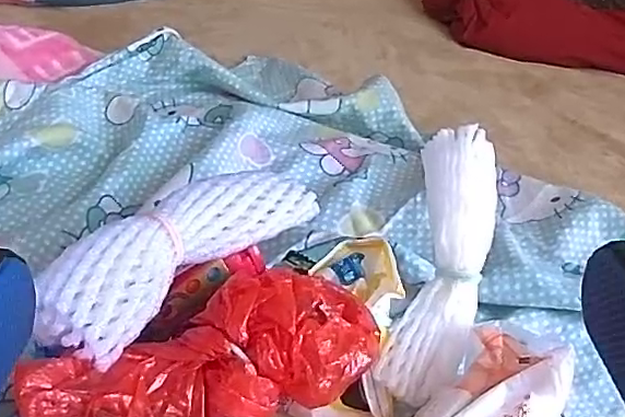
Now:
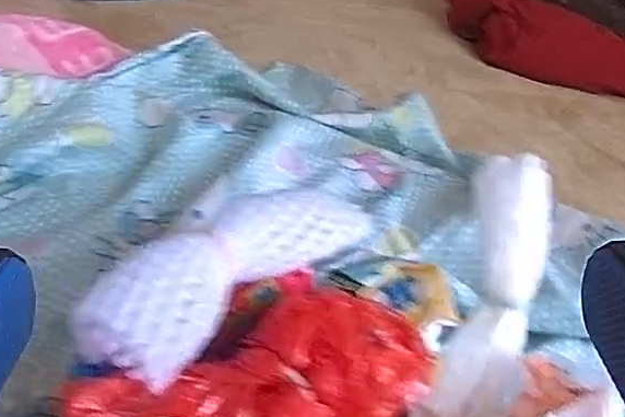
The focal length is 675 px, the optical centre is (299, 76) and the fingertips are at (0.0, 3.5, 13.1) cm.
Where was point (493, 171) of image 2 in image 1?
[436, 143]
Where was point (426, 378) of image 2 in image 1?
[370, 350]
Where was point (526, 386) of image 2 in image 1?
[478, 357]
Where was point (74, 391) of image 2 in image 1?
[26, 372]
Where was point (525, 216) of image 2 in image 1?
[469, 186]
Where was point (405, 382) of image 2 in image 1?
[348, 354]
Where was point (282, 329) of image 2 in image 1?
[226, 307]
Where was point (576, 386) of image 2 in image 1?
[528, 355]
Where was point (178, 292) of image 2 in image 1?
[121, 274]
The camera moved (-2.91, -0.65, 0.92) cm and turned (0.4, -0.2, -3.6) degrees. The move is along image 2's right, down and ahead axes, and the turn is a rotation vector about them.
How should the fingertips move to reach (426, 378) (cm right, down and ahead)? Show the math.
Same point in image 1: (370, 350)
Lens distortion: too large to triangulate
Depth by eye ≈ 25.9 cm
Right of the camera ≈ 5.4 cm
Down from the camera ≈ 12.6 cm
Offset = (right, down, depth) - fingertips = (5.4, 12.6, 25.9) - (0.0, 3.5, 13.1) = (5.4, 9.1, 12.8) cm
Would the fingertips close on that exact spot? no
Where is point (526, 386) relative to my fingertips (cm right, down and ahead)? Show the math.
Same point in image 1: (478, 357)
Lens distortion: too large to triangulate
Depth by eye ≈ 27.3 cm
Right of the camera ≈ 10.4 cm
Down from the camera ≈ 14.2 cm
Offset = (right, down, depth) - fingertips = (10.4, 14.2, 27.3) - (0.0, 3.5, 13.1) = (10.4, 10.7, 14.2) cm
Would the fingertips close on that exact spot? no
